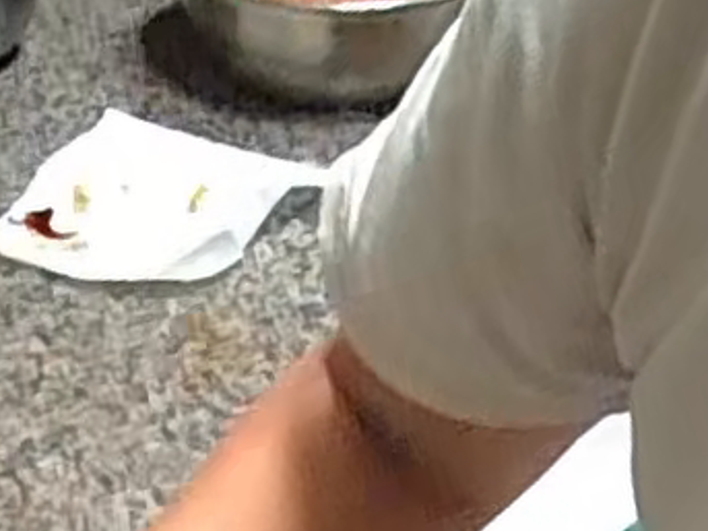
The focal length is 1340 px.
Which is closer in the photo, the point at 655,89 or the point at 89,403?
the point at 655,89

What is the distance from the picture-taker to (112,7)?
3.996ft

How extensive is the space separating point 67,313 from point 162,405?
113 mm

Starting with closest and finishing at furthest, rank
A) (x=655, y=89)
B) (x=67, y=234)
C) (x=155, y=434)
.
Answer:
(x=655, y=89) < (x=155, y=434) < (x=67, y=234)

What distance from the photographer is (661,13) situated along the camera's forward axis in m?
0.242

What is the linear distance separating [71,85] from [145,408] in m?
0.403

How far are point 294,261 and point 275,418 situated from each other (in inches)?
18.43

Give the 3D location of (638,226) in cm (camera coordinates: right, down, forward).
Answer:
(5.4, -0.8, 26.1)

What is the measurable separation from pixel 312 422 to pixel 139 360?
39.2 centimetres

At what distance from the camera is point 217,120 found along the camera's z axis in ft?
3.369

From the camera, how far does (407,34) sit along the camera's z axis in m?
1.007

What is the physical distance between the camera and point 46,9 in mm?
1186

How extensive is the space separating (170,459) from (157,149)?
31.4 cm

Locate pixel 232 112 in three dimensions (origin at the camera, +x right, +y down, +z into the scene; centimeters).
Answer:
(-9.4, -11.8, 102.5)

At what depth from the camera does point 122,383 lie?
30.78 inches

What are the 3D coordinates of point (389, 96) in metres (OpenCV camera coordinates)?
(0.027, -0.134, 1.056)

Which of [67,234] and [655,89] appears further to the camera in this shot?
[67,234]

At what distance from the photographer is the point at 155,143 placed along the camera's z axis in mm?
990

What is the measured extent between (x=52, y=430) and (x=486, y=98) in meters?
0.523

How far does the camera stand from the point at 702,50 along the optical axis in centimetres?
23.9

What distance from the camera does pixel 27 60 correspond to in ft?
3.602

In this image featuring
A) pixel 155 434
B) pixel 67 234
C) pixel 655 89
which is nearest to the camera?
pixel 655 89
